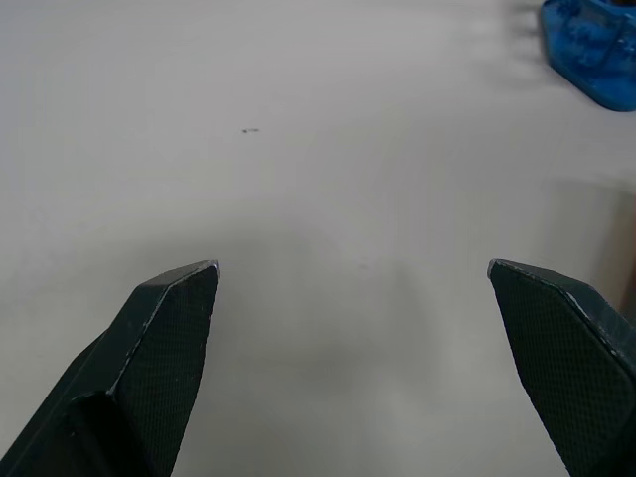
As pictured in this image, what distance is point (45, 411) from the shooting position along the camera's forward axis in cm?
5.5

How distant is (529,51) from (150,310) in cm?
31.0

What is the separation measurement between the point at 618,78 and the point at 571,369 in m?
0.251

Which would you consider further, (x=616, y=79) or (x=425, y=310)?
(x=616, y=79)

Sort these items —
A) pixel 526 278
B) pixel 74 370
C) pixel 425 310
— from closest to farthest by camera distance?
pixel 74 370 < pixel 526 278 < pixel 425 310

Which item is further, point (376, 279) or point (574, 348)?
point (376, 279)

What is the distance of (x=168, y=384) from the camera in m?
0.070

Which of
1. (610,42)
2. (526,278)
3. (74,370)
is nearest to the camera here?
(74,370)

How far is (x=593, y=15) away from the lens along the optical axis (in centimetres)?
23.9

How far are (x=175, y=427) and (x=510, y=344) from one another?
0.244ft

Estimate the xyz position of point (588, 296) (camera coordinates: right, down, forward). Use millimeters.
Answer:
(49, 10, 70)

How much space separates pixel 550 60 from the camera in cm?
26.7

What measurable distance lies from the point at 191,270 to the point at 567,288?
0.076m

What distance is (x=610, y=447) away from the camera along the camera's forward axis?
2.39 inches

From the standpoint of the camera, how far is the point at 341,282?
156 millimetres

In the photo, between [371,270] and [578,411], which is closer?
[578,411]

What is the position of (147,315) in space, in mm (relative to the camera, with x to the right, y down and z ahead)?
(-29, 13, 67)

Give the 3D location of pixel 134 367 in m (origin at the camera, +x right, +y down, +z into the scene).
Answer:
(-0.028, 0.020, 0.060)

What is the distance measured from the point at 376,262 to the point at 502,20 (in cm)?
25.4

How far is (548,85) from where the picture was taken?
251 mm

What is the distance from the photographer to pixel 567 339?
7.0 cm

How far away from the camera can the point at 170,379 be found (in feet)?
0.233

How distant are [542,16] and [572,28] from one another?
0.137 feet
